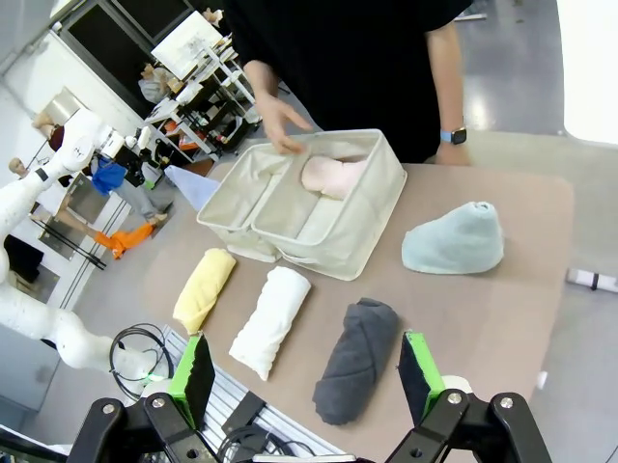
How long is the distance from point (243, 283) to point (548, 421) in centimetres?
118.3

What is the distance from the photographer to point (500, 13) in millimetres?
2379

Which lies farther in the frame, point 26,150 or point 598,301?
point 26,150

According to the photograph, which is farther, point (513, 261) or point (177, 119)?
point (177, 119)

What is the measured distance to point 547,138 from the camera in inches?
61.49

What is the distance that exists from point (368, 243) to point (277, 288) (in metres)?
0.197

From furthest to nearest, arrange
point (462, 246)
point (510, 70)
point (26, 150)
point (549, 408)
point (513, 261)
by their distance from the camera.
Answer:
point (26, 150) > point (510, 70) > point (549, 408) > point (513, 261) > point (462, 246)

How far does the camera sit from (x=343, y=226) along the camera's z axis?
24.32 inches

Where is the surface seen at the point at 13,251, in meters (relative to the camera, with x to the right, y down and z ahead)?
(-3.323, 0.127, 2.920)

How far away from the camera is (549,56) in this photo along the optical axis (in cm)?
183.4

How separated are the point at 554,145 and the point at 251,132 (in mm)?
2726

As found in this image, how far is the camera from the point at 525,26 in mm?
2122

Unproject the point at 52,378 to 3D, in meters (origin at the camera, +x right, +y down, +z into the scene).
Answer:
(-3.072, 1.660, 3.154)

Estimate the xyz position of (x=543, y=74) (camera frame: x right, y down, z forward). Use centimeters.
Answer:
(156.8, -111.0, 179.4)

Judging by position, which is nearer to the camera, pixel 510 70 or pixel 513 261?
pixel 513 261

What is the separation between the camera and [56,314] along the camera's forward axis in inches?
30.67

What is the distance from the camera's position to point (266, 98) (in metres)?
0.779

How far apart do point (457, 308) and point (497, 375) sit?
136 millimetres

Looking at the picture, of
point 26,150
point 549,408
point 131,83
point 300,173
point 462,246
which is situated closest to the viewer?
point 462,246

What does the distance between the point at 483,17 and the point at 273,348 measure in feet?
10.965

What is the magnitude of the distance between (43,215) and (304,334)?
152.76 inches

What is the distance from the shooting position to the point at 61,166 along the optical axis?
0.804 meters

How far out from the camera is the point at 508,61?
2.034 metres
